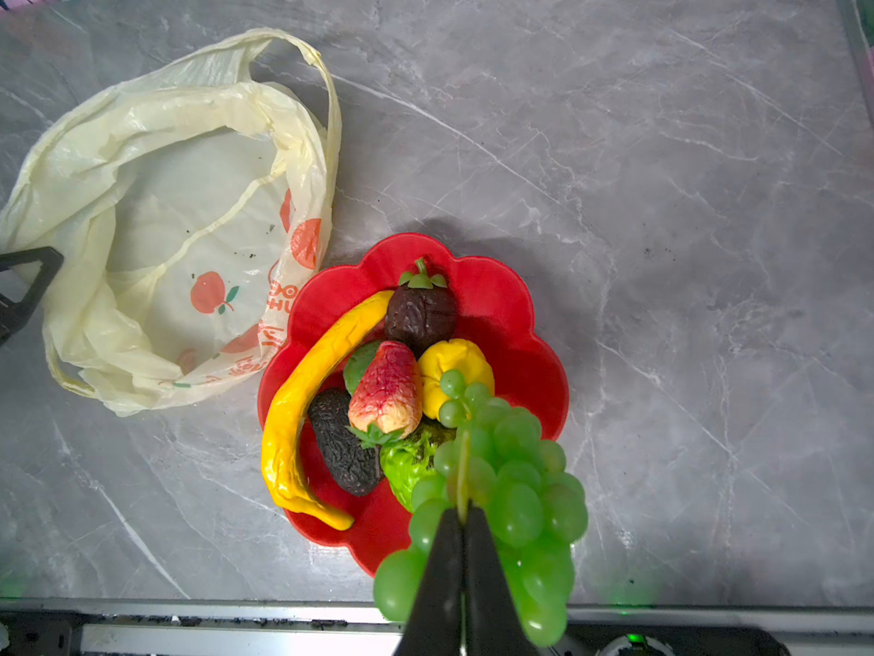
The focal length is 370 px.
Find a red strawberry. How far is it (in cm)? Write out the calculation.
Position in the image: (387, 397)
Edges: (382, 433), (393, 341)
Apparent size = √((393 - 382)² + (433 - 341)²) = 93 px
True size ≈ 6.3 cm
Depth = focal length × true size / apparent size = 370 × 6.3 / 93 = 25.1 cm
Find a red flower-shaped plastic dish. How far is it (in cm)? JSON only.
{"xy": [496, 310], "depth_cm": 31.6}
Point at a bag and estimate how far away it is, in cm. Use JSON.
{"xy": [176, 183], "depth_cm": 43.2}
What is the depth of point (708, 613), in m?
0.28
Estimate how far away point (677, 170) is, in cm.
33.6
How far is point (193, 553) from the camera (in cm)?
35.8
